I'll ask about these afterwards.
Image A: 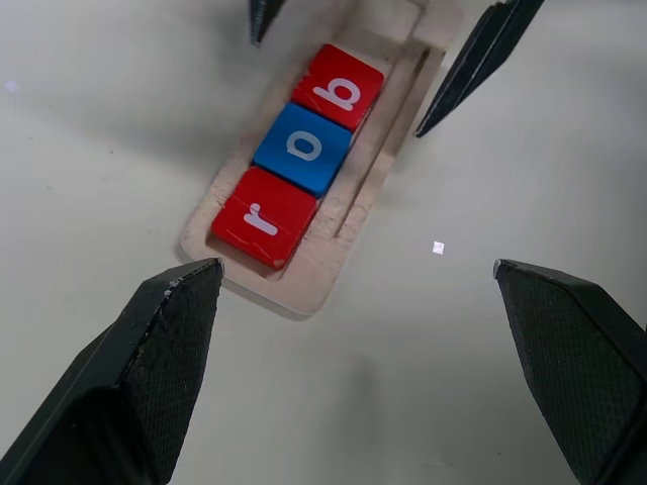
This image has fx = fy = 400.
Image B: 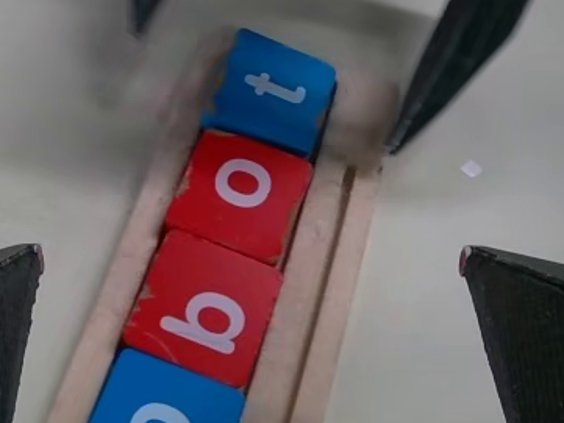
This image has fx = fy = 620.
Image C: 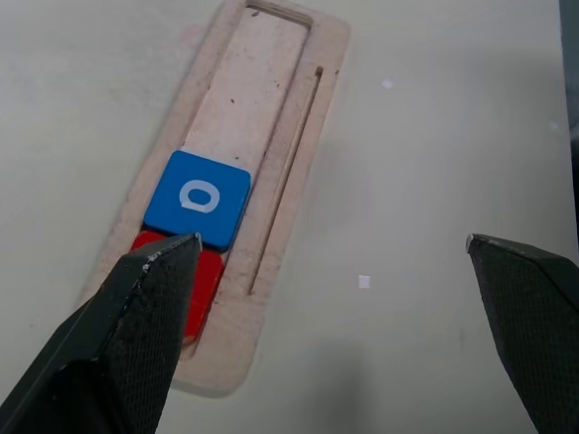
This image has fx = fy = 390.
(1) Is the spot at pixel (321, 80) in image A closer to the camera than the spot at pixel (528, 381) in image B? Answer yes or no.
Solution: No
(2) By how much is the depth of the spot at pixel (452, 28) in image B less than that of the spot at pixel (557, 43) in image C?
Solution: 5.2 cm
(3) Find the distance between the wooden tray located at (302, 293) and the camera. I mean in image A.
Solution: Approximately 15.0 cm
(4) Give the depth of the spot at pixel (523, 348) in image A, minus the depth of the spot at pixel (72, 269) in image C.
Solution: -4.1 cm
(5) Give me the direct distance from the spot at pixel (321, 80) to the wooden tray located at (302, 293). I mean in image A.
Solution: Approximately 8.9 cm
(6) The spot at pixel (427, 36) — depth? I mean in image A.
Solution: Approximately 18.7 cm
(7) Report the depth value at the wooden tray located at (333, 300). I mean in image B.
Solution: Approximately 16.4 cm
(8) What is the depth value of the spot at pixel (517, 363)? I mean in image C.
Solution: Approximately 7.7 cm
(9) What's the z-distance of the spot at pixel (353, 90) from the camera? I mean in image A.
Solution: Approximately 16.8 cm
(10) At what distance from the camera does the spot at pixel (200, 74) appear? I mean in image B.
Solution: Approximately 18.7 cm
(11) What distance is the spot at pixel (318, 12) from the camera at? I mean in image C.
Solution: Approximately 18.4 cm
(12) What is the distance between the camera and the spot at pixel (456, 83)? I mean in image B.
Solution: Approximately 15.5 cm
